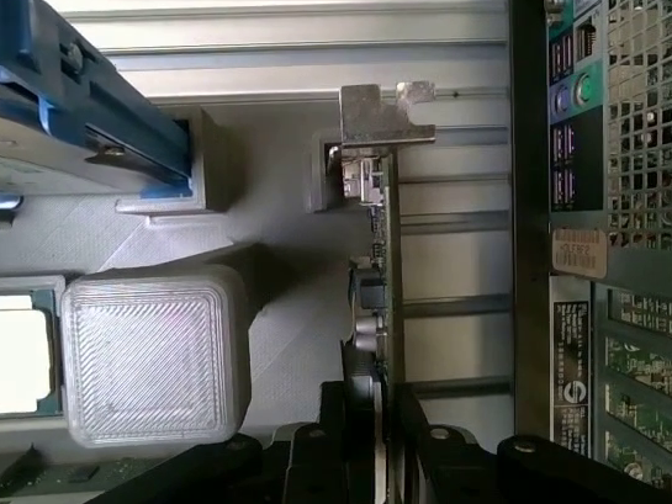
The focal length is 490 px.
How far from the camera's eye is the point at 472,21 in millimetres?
223

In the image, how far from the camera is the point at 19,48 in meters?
0.07

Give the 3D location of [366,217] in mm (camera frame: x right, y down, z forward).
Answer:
(14, -16, 221)

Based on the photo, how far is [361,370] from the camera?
141mm

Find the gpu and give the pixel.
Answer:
[379,268]

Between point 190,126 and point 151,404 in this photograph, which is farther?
point 190,126

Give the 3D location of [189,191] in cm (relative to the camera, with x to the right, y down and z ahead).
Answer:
(-5.4, -2.2, 17.8)

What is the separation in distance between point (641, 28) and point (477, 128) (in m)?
0.08

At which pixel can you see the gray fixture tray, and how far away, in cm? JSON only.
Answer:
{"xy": [294, 316], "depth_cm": 22.0}

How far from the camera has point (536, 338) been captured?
21.6 cm

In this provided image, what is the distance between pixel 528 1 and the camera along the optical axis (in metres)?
0.21

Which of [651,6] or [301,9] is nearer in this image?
[651,6]

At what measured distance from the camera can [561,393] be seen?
0.22m

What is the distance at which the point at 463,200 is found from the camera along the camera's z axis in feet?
0.75

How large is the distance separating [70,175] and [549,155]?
18.7 centimetres

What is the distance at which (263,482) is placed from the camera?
95 millimetres

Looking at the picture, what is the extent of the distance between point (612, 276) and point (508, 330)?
0.07 m

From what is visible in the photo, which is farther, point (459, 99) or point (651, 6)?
point (459, 99)
